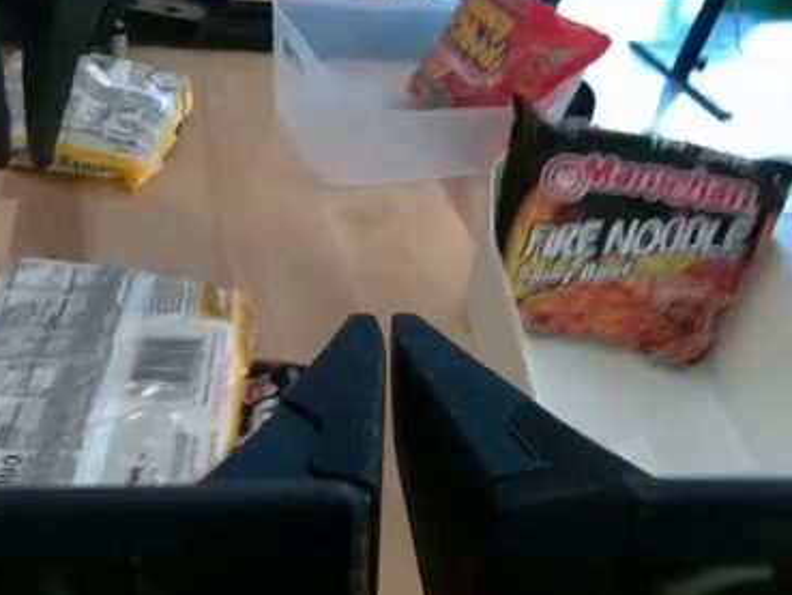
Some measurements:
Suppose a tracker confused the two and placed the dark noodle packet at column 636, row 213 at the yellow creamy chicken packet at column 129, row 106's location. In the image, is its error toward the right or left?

left

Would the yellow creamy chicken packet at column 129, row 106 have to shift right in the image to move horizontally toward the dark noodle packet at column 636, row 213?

yes

